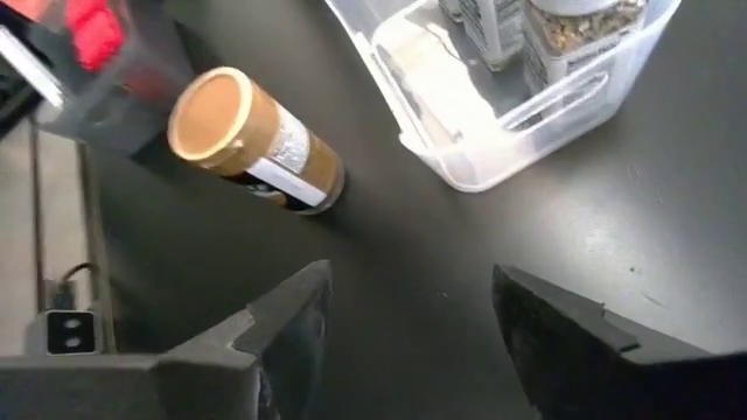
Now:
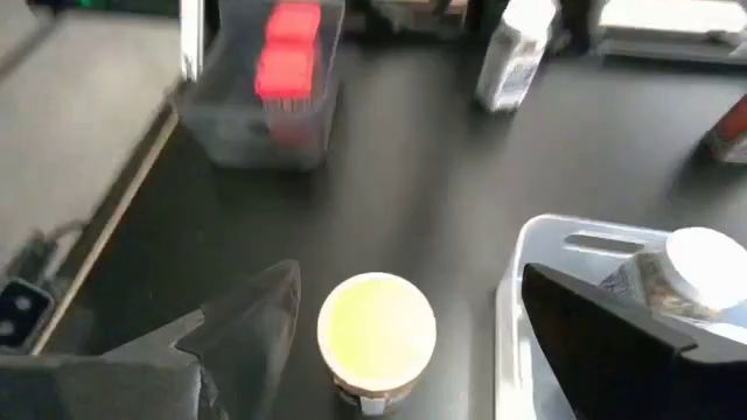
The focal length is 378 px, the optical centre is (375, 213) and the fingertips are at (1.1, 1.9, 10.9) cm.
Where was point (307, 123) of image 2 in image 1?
[140, 56]
